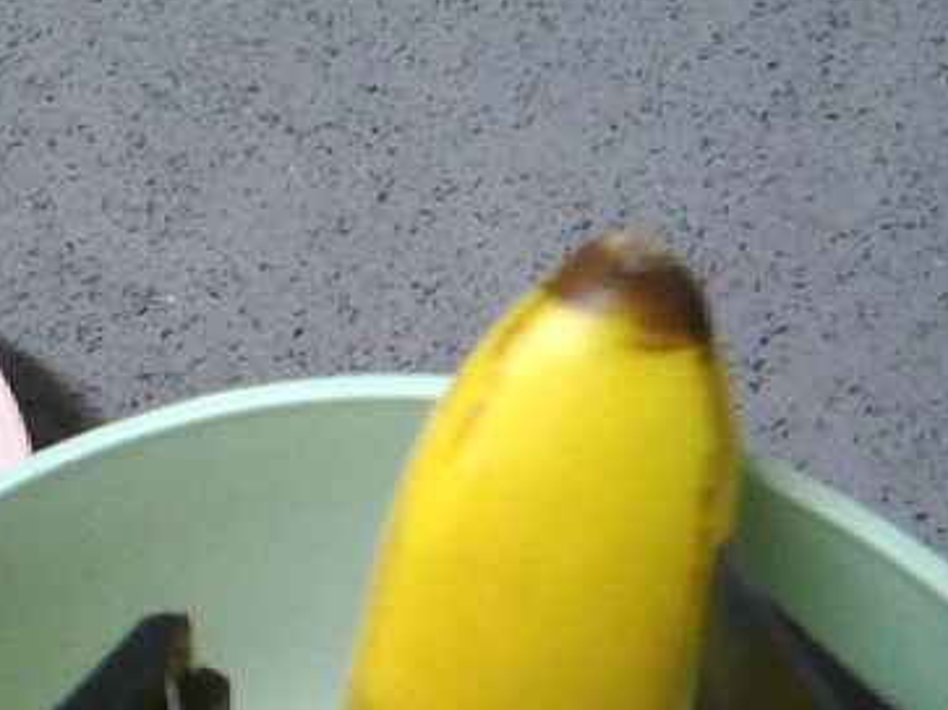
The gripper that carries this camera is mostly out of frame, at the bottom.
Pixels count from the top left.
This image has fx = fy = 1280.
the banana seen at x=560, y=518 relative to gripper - Right: 1.0 centimetres; up: 0.9 centimetres; forward: 1.7 centimetres.
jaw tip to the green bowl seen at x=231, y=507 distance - 7.1 centimetres.
